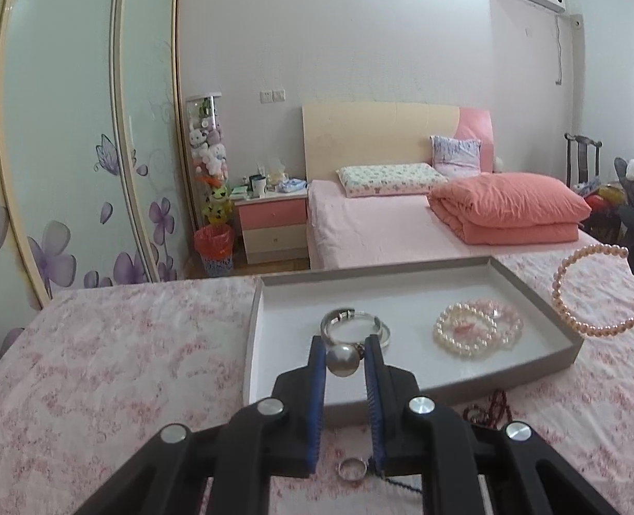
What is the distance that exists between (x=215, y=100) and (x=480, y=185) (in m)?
1.744

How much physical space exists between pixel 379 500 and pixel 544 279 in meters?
0.407

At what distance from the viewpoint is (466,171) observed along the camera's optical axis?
2.029 meters

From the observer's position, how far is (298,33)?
1840 millimetres

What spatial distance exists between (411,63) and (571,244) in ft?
5.538

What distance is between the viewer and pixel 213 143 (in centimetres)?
194.0

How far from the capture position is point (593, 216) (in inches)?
65.47

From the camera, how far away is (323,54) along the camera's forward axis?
1.920 metres

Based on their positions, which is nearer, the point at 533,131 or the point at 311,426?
the point at 311,426

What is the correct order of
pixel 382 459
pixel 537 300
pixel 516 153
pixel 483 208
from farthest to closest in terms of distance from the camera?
pixel 516 153 > pixel 483 208 > pixel 537 300 > pixel 382 459

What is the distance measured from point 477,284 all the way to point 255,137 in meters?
2.067

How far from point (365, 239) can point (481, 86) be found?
186.1 centimetres

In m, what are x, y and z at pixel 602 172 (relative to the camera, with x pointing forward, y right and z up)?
(1.907, 2.512, 0.805)

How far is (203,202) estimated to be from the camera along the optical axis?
7.091 feet

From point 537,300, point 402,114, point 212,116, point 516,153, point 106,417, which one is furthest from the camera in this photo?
point 516,153

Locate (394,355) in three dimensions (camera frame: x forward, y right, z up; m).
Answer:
(0.298, 0.076, -0.097)

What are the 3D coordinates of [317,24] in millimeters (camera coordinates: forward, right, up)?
(1817, -35, 1650)

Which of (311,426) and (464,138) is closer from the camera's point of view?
(311,426)

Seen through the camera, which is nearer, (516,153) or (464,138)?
(464,138)

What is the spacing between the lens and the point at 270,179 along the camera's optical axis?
213.4cm

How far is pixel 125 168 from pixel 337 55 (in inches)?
62.19

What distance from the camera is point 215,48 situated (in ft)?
5.999

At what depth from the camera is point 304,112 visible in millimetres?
2040
